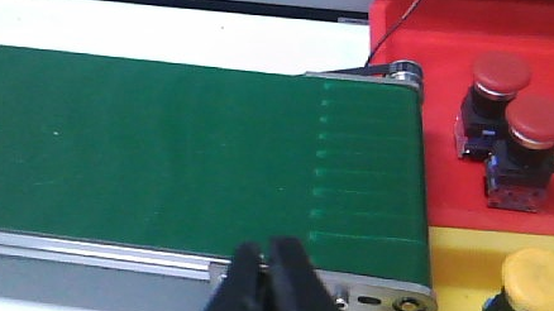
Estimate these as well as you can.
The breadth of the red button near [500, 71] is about 3.6 centimetres.
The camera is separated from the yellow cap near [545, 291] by 29.1 centimetres.
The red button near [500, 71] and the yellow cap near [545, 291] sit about 16.5 centimetres from each other.
